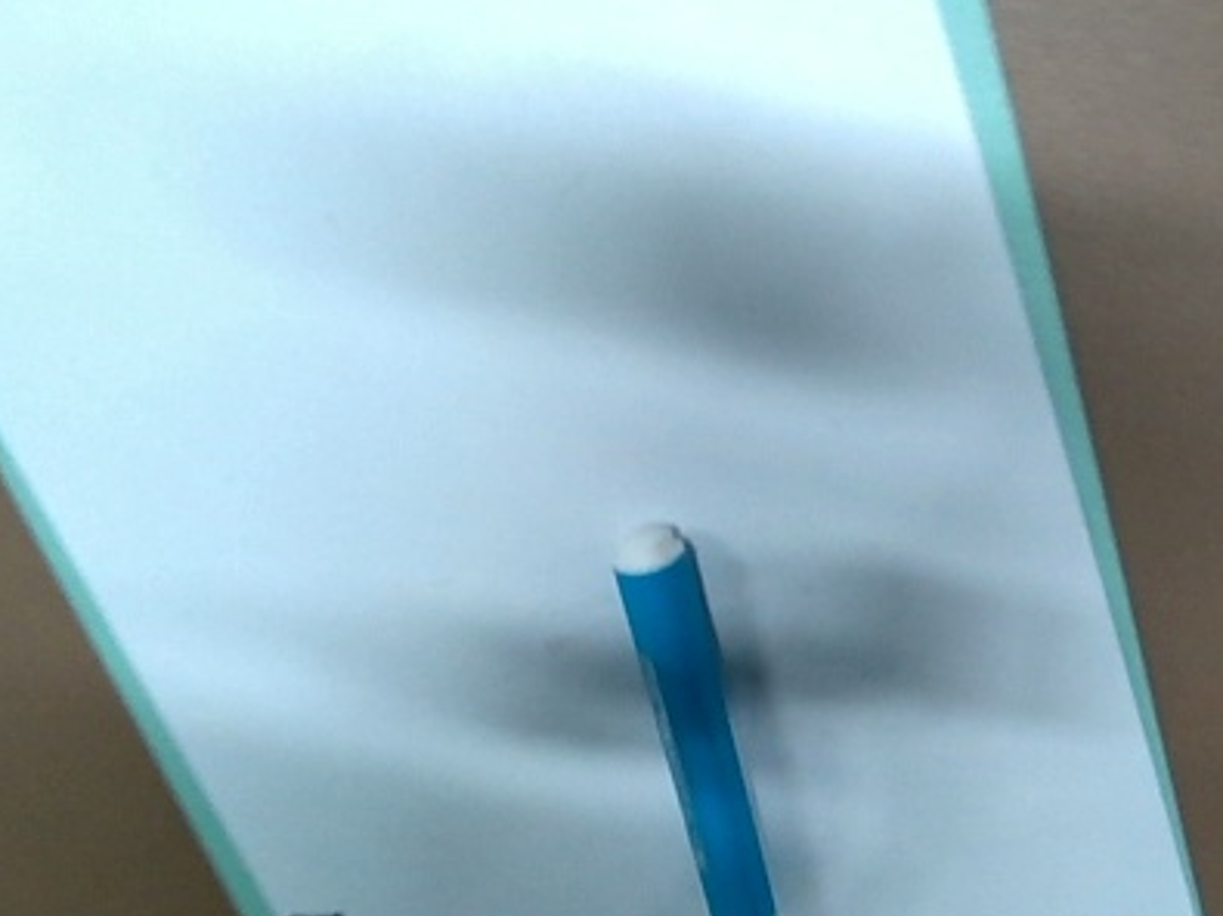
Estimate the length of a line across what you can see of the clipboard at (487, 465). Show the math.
Physical size ~ 22.2 cm
Edges: (58, 569), (1060, 327)
Size in pixels = sqrt((1060 - 58)**2 + (569 - 327)**2) = 1031 px
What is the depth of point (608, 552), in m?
0.259
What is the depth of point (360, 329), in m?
0.244
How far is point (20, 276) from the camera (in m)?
0.241
